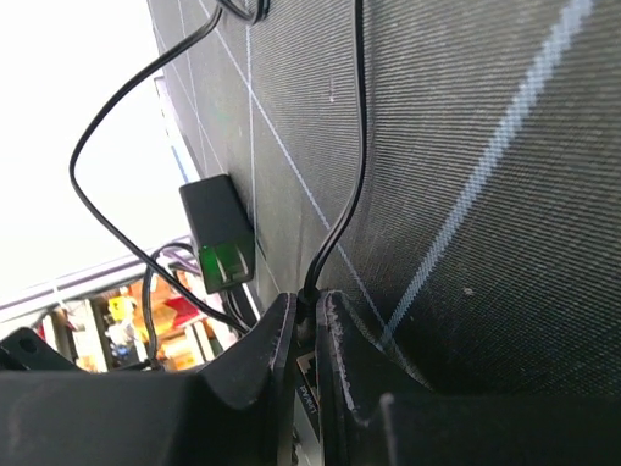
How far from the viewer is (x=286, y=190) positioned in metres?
0.177

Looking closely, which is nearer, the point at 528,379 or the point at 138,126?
the point at 528,379

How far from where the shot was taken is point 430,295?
0.328ft

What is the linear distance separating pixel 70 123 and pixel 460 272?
47.0 cm

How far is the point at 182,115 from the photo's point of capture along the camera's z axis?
382 millimetres

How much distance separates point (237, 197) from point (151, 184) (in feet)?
1.151

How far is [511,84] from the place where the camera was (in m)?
0.061

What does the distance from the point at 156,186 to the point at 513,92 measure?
22.46 inches

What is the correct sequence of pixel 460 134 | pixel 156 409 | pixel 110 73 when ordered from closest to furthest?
pixel 156 409
pixel 460 134
pixel 110 73

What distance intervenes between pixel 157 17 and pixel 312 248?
0.814ft

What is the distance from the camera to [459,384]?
10.1 cm

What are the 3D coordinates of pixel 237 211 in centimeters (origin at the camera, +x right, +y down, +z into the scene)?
(-4.0, -1.2, 26.5)

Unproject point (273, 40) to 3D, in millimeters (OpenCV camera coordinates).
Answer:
(-10, -55, 137)

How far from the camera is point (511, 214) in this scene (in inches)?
2.71

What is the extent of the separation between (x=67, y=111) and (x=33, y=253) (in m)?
0.219

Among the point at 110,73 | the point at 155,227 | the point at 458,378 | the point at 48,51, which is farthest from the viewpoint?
the point at 155,227

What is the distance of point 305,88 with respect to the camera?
0.415 ft

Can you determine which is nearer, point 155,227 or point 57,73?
point 57,73

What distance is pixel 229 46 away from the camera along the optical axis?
0.183 m

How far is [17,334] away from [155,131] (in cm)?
36.5

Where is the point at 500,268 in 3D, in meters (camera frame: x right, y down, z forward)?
(0.030, 0.006, 0.075)

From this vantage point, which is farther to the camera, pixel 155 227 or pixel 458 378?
pixel 155 227

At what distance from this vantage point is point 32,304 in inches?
23.03
